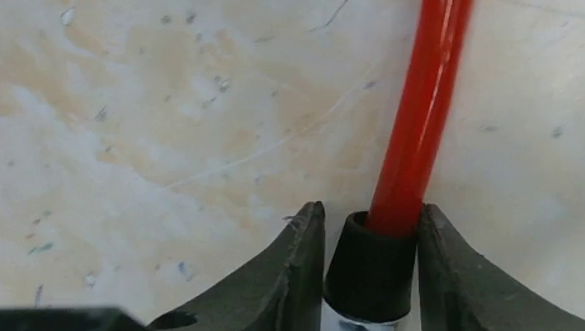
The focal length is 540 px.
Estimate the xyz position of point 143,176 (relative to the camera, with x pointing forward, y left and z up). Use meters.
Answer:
(0.175, 0.045, -0.003)

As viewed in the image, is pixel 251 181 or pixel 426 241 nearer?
pixel 426 241

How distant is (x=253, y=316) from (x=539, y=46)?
0.324 feet

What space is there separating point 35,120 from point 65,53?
0.99 inches

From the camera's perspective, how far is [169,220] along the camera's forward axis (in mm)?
176

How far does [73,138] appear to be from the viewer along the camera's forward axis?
0.588ft

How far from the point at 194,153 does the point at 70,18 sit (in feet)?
0.18

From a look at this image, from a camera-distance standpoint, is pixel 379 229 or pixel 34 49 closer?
pixel 379 229

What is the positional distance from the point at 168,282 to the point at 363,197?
7.2 centimetres

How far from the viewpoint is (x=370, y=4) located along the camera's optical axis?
0.457 feet

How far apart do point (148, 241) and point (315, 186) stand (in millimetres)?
60

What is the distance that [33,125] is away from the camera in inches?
7.20

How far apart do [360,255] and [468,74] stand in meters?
0.06

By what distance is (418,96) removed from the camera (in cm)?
13.4

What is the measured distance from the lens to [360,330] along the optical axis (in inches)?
5.38

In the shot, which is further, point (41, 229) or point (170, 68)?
point (41, 229)

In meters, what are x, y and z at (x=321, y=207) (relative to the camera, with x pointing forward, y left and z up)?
(0.144, -0.008, -0.011)

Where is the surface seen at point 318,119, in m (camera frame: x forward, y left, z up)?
(0.152, -0.008, 0.013)

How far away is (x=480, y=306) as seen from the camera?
78 mm

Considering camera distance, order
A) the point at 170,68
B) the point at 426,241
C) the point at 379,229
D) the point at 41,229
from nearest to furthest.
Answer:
the point at 426,241 < the point at 379,229 < the point at 170,68 < the point at 41,229

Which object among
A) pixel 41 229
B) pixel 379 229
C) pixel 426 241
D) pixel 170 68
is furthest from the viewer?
pixel 41 229

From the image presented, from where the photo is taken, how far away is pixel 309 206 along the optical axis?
0.475ft

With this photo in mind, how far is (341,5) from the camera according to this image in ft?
0.47
